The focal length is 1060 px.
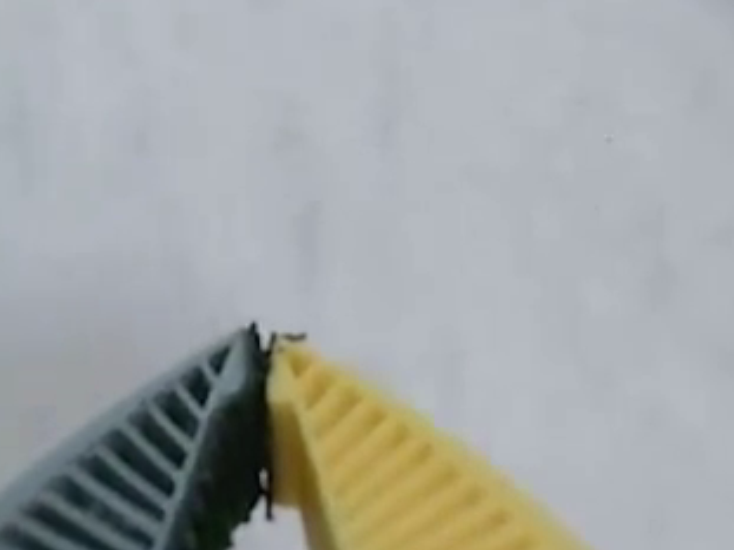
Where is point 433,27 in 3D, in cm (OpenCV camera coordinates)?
(1.3, -4.7, 19.7)

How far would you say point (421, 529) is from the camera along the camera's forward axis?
10.1cm

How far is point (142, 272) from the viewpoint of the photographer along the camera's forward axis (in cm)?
18.3

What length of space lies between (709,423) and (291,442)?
82 mm

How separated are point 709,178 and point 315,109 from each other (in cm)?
7.0

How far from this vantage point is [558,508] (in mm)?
169

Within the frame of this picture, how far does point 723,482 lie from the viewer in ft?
0.556

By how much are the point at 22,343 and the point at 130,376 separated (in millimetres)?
20

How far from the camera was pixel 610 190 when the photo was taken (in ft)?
0.609

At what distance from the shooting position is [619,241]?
183mm

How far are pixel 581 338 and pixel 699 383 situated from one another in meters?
0.019

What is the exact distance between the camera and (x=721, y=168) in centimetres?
18.7

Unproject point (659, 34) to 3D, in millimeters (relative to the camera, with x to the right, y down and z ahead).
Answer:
(54, -44, 196)

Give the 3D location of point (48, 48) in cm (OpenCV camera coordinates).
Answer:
(-6.1, -4.3, 19.8)

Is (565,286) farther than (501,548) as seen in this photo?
Yes

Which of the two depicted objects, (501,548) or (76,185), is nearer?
(501,548)

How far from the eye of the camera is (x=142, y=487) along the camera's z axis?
101 mm

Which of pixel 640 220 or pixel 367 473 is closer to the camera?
pixel 367 473

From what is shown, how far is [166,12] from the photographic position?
200 millimetres

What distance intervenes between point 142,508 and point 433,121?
0.108m
